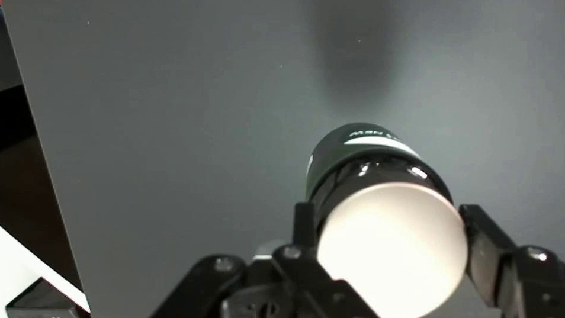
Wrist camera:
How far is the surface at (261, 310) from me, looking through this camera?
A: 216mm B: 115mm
B
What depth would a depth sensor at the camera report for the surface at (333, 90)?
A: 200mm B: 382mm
B
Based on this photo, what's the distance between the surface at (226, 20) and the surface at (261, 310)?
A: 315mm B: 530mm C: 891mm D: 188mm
A
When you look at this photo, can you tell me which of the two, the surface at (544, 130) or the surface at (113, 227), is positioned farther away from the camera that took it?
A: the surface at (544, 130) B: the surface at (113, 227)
B
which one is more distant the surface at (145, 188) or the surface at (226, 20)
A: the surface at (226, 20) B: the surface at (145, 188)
B
